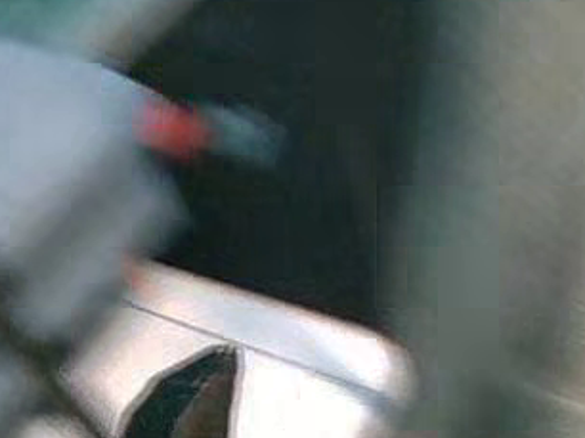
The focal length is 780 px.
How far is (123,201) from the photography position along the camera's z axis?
0.933 metres

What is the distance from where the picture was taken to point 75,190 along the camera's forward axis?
847 millimetres

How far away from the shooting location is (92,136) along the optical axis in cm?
87.0

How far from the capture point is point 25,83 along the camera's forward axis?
928mm

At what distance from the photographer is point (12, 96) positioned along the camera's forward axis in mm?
915
